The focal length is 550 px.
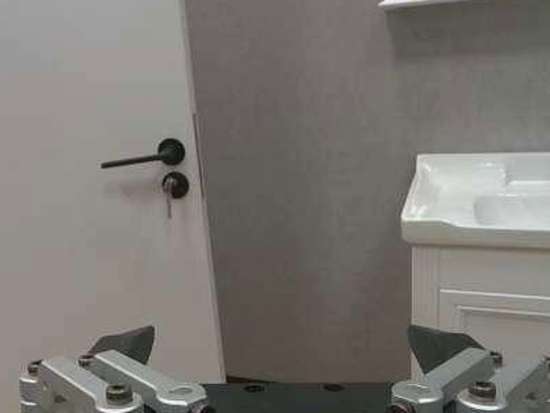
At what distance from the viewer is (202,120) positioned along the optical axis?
1415 mm

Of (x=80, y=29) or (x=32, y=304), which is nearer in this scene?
(x=80, y=29)

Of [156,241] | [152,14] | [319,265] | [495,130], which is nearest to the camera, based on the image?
[152,14]

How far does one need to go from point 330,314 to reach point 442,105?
681 mm

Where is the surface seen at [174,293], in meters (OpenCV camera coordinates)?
(-0.204, 0.177, 1.089)

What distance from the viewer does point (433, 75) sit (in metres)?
1.35

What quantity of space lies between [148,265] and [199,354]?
21.8 centimetres

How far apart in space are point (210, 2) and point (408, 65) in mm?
551

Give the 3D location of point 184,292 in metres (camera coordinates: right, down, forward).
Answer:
(-0.183, 0.174, 1.087)

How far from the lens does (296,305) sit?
1651mm

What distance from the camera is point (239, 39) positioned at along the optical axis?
4.787 ft

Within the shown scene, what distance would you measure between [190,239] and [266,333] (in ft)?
2.47

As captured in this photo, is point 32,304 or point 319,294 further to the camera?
point 319,294

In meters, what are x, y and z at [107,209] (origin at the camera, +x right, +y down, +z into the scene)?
(-0.330, 0.005, 1.050)

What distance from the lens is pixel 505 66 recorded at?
1301mm

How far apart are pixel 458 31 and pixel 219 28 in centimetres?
61.4

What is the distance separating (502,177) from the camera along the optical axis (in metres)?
1.32

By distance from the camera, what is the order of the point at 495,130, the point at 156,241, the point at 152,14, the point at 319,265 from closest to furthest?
the point at 152,14 → the point at 156,241 → the point at 495,130 → the point at 319,265

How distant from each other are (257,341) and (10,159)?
0.99 metres

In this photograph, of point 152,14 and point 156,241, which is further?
point 156,241

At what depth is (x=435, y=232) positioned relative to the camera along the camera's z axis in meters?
1.00

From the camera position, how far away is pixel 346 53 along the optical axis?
4.579 feet

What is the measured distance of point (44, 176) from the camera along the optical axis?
3.413ft
